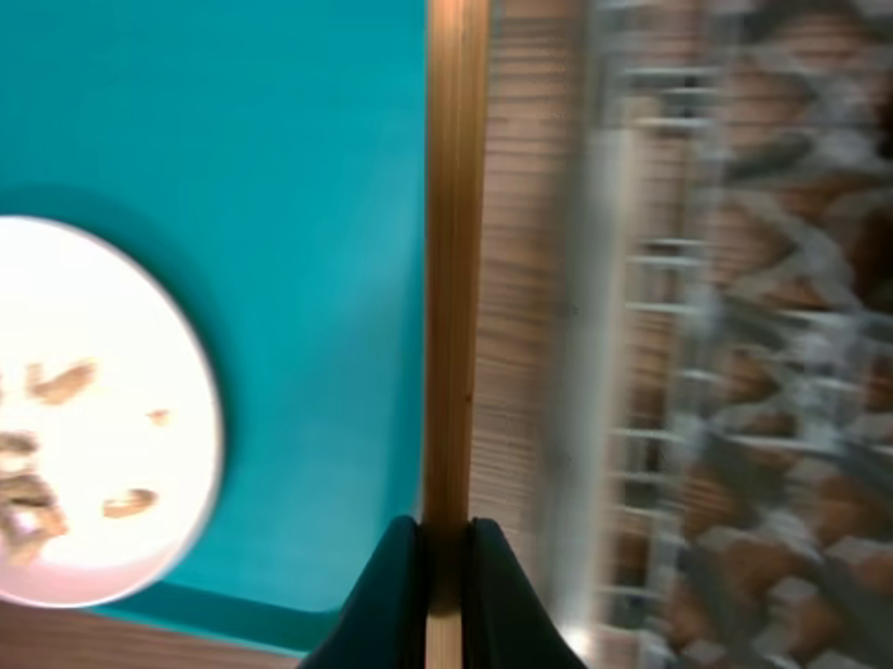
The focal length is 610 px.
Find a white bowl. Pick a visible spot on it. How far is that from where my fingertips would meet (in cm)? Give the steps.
Where the fingertips would meet: at (440, 553), depth ≈ 9.5 cm
White bowl: at (64, 305), depth ≈ 28.0 cm
Forward = object depth - fingertip depth = 28.0 - 9.5 = 18.5 cm
Right of the fingertips ≈ -17.6 cm
Down from the fingertips ≈ -4.7 cm
Total distance = sqrt(forward^2 + right^2 + down^2) = sqrt(18.5^2 + (-17.6)^2 + (-4.7)^2) = 26.0 cm
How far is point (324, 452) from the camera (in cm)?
28.0
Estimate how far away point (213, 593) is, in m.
0.30
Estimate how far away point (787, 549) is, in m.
0.25
